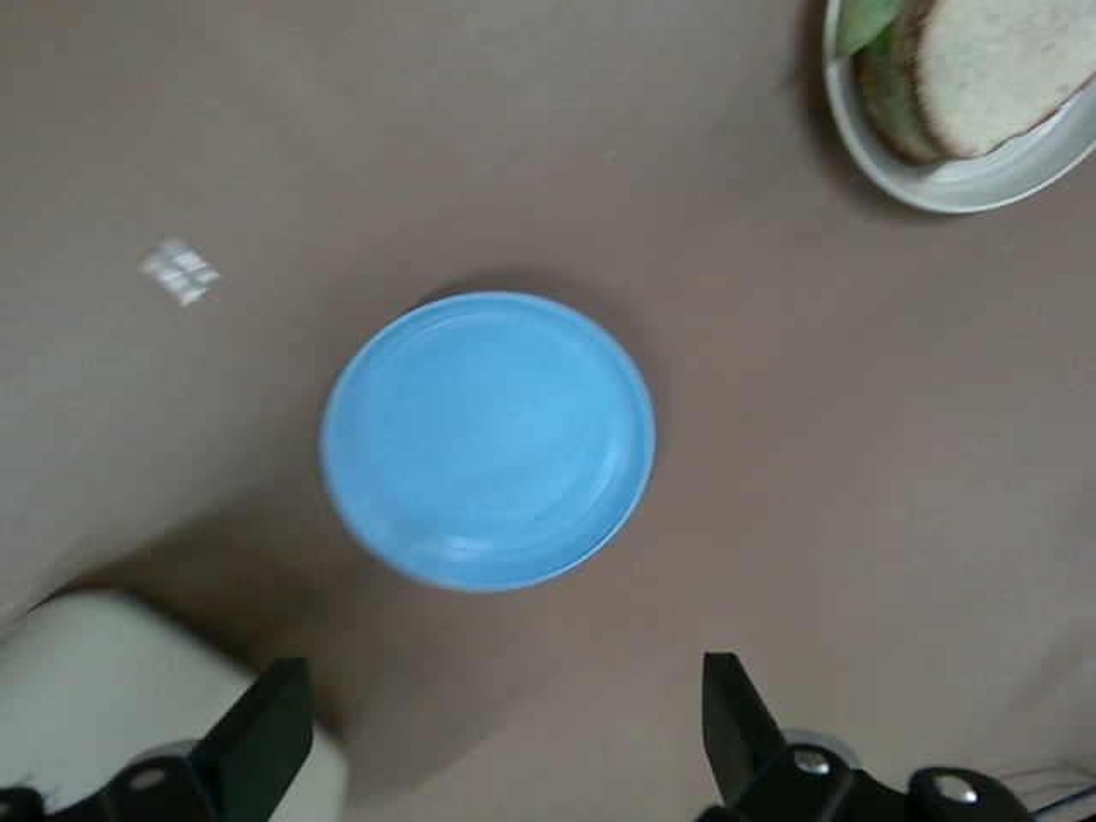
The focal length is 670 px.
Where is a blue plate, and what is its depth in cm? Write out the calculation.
Location: (488, 437)
Endpoints: (322, 441), (653, 441)
Size in pixels = 653 − 322 = 331 px
Physical size ≈ 20.3 cm
Depth = focal length × physical size / size in pixels = 670 × 20.3 / 331 = 41.1 cm
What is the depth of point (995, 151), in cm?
39.3
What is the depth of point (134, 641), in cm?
40.2
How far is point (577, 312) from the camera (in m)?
0.385
